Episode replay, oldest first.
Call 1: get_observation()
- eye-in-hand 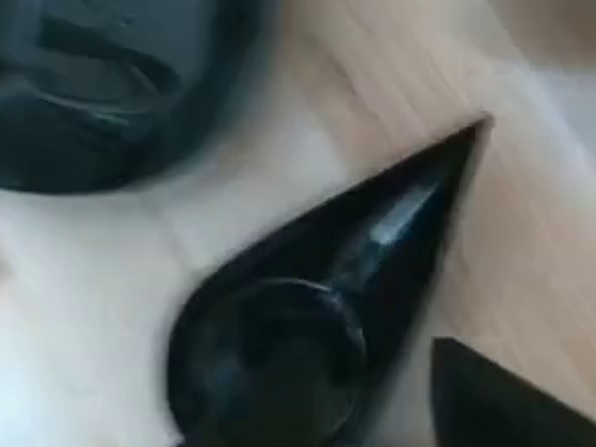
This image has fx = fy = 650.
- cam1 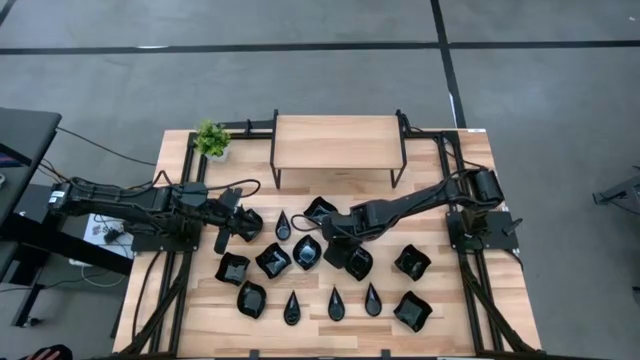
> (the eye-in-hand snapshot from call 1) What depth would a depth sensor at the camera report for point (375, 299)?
Somewhere near 13.9 cm.
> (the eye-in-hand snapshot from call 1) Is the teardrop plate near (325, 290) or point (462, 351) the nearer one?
Point (462, 351), I think.
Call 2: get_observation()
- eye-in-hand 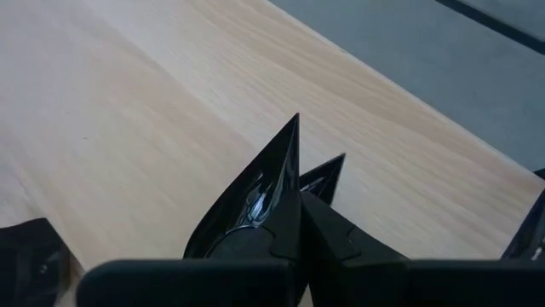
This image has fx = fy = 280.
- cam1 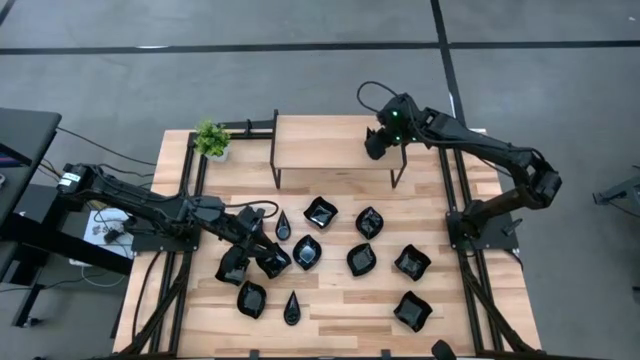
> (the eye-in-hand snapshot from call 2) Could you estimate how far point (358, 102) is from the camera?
It's roughly 16.6 cm from the lens.
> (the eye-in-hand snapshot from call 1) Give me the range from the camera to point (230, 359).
That's 14.9 cm.
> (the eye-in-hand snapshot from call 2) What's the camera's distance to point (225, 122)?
16.7 cm or so.
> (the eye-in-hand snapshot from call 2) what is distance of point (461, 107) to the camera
Roughly 118.6 cm.
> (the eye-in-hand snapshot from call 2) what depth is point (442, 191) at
Maybe 14.6 cm.
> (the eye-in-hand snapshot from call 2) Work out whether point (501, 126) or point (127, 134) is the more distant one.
Point (501, 126) is further.
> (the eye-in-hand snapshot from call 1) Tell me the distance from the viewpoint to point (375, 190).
It's roughly 14.1 cm from the lens.
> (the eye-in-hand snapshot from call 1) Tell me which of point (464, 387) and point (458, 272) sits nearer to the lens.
That would be point (464, 387).
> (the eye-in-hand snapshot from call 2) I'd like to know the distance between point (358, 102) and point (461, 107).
~128.9 cm
